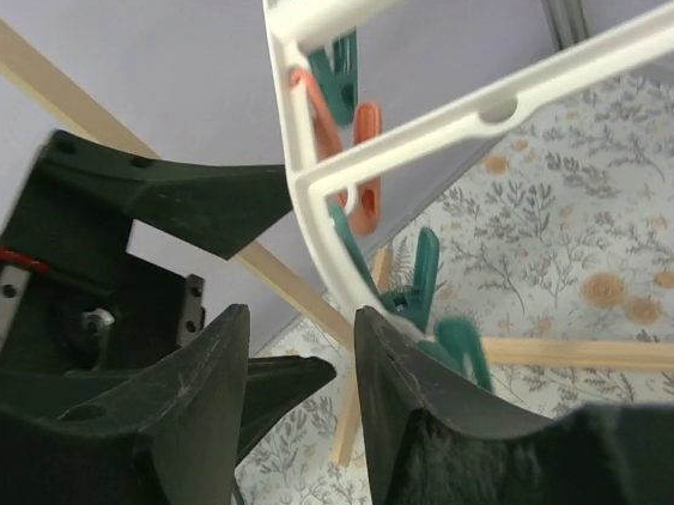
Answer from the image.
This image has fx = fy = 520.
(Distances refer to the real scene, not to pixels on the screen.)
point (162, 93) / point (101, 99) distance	60 mm
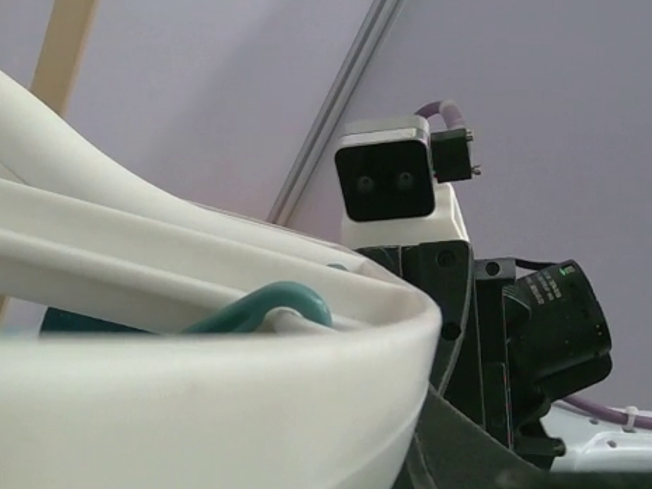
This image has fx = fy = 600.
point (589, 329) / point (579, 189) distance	551 mm
